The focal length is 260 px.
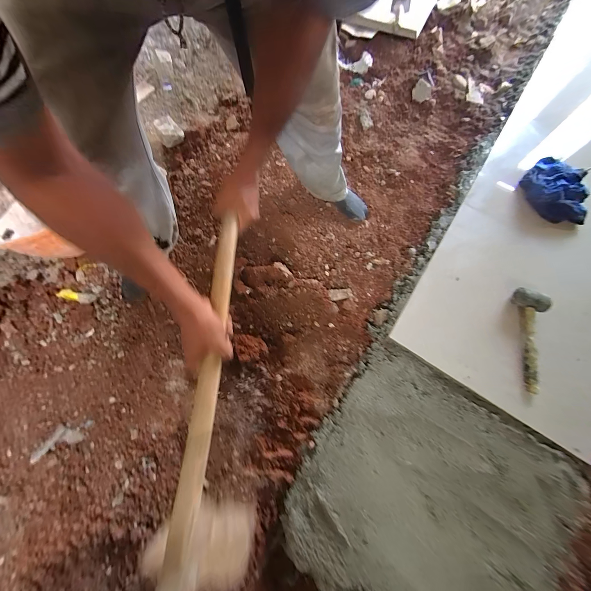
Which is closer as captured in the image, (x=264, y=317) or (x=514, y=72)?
(x=264, y=317)

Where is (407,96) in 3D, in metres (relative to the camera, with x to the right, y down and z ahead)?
(0.494, -0.876, 1.135)

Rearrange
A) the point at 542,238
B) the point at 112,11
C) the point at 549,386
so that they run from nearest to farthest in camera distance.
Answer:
1. the point at 112,11
2. the point at 549,386
3. the point at 542,238

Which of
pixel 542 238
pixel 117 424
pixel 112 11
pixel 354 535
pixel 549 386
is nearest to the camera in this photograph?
pixel 112 11

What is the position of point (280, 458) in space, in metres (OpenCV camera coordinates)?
(-0.038, 0.425, 0.669)

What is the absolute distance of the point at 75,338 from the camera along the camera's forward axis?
2.445ft

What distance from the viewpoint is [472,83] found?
1.160 m

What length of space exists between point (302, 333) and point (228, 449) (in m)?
0.369

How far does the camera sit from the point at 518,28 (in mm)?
1244

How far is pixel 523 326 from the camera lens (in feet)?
2.418

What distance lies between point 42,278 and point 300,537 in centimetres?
103.4

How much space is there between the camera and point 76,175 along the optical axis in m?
0.302

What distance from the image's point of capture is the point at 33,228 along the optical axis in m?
0.838

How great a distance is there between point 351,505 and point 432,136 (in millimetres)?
1330

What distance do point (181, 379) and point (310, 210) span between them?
689mm

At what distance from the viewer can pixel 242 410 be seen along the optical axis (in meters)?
0.711

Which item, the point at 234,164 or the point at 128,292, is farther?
the point at 234,164

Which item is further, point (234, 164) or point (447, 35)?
point (447, 35)

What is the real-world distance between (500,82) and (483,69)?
115 millimetres

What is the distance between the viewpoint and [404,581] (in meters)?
0.571

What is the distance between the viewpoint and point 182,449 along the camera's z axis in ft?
2.200

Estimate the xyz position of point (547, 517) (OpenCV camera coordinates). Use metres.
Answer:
(0.594, 0.523, 0.607)

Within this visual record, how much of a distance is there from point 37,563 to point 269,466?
1.722 ft
